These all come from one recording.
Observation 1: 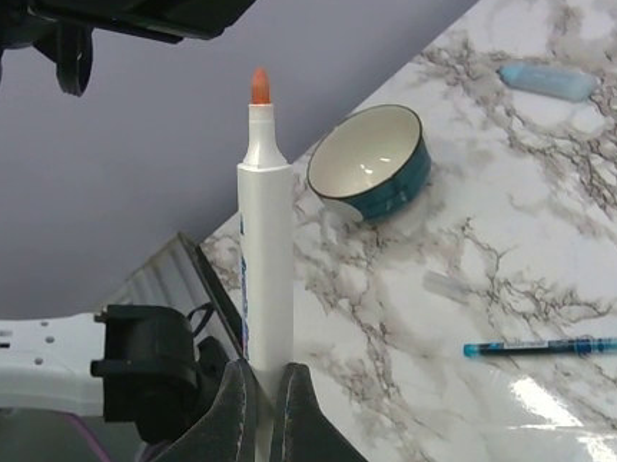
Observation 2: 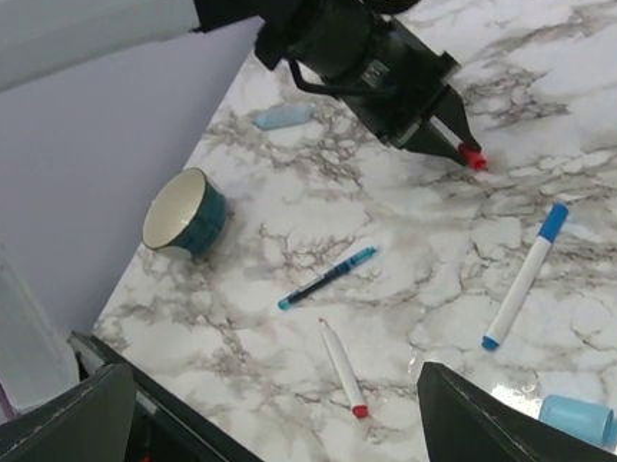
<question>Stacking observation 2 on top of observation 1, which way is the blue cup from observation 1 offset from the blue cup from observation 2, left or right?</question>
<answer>right</answer>
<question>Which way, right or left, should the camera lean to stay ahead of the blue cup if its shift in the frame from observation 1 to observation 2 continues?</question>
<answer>left</answer>
